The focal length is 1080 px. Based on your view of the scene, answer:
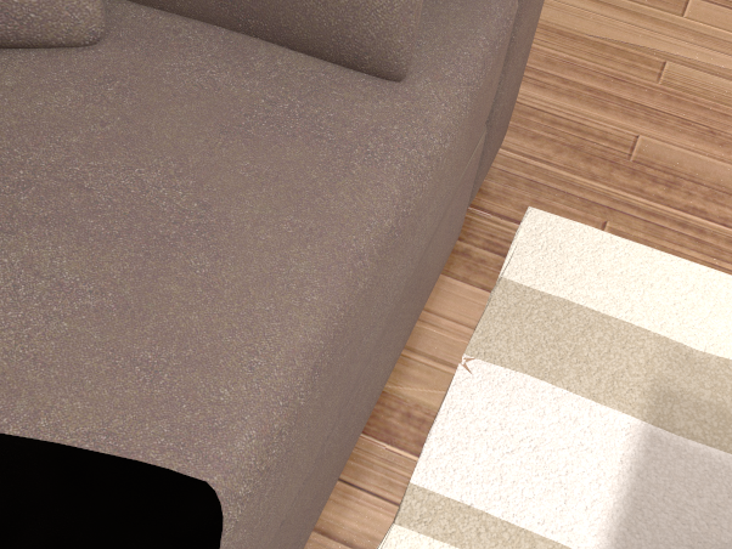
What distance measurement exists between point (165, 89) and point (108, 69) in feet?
0.22

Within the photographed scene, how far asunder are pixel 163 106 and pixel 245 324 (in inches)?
11.2

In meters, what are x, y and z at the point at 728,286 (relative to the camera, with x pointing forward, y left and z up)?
(1.82, -0.61, -0.02)

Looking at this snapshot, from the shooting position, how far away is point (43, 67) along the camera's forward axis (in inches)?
44.1

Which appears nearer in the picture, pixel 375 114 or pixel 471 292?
pixel 375 114

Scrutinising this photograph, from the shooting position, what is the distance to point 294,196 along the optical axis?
107 cm

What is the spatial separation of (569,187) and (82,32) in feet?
3.47

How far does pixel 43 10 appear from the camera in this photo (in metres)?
1.10

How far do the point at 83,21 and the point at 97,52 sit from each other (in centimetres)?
4

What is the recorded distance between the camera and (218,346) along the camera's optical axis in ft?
3.10

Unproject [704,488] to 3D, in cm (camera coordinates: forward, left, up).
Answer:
(155, -48, -30)

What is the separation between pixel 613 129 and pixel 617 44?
28 centimetres

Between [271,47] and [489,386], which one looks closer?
[271,47]

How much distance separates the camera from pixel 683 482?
1.56m

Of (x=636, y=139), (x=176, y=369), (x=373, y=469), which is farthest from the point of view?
(x=636, y=139)

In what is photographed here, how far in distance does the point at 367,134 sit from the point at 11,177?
0.37 metres

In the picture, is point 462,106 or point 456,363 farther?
point 456,363

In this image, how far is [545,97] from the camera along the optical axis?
211 cm

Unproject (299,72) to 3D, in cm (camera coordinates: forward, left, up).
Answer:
(119, 7, 22)

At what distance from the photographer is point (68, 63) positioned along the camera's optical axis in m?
1.13

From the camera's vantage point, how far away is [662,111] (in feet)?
6.96

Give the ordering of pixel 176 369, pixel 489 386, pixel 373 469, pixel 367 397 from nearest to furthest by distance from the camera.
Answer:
pixel 176 369 < pixel 367 397 < pixel 373 469 < pixel 489 386

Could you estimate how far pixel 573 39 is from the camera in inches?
88.5
